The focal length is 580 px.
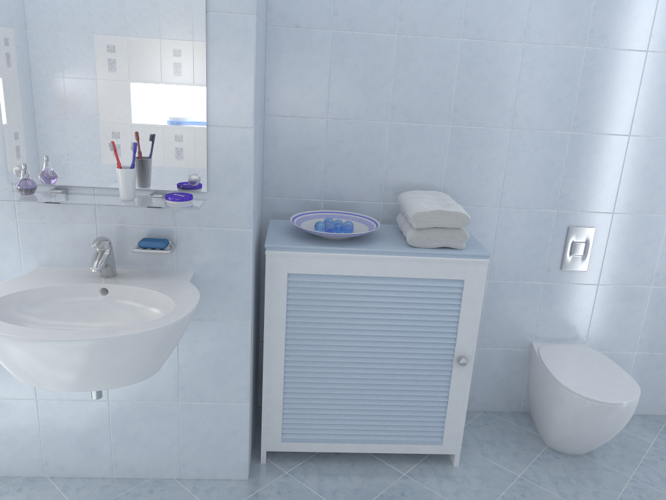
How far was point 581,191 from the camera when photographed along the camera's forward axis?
2.47m

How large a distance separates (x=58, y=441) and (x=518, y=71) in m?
2.26

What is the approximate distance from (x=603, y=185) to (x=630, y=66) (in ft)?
1.59

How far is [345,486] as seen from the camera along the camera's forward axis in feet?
7.29

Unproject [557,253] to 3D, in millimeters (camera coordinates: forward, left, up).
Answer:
(2550, -991, -16)

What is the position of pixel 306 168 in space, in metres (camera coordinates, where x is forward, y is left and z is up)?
(2.38, 0.11, 0.33)

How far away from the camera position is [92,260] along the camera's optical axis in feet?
5.81

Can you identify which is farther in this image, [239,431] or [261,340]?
[261,340]

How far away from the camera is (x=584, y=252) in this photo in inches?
100

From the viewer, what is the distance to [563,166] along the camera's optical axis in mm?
2432

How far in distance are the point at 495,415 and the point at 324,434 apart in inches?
36.3

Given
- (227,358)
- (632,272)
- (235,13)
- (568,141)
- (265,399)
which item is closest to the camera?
(235,13)

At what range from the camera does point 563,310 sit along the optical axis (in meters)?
2.64

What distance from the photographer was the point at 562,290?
260 cm

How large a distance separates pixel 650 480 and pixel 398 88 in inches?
74.6

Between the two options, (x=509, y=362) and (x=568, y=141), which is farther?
(x=509, y=362)

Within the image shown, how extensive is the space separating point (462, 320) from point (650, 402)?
1327 millimetres

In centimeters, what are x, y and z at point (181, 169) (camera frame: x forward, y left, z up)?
(185, 48, 26)

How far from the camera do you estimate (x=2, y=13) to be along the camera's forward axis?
5.52 feet

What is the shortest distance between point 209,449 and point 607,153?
2.00m

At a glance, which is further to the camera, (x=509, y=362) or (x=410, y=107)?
(x=509, y=362)

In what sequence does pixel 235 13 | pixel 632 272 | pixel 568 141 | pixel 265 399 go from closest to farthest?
pixel 235 13 < pixel 265 399 < pixel 568 141 < pixel 632 272

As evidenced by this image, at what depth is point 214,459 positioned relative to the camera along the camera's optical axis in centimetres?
219
